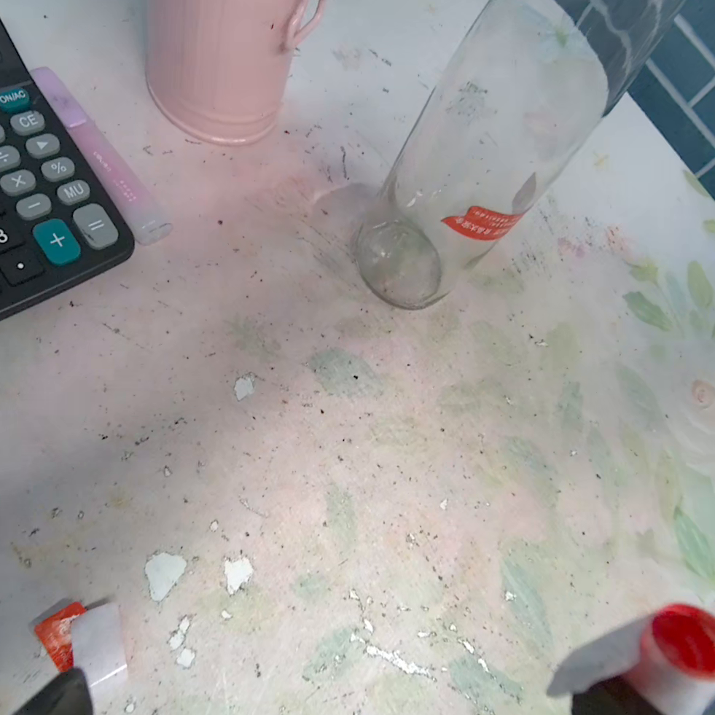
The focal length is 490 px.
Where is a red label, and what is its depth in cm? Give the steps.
Position in the image: (481, 224)
Edges: (445, 217), (510, 228)
Size in pixels = √((510 − 445)² + (228 − 217)²) = 66 px
Physical size ≈ 3.6 cm
Distance from the camera = focal length × physical size / size in pixels = 490 × 3.6 / 66 = 26.7 cm
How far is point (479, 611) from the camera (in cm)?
28.2
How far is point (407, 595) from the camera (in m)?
0.272
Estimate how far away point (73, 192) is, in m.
0.264
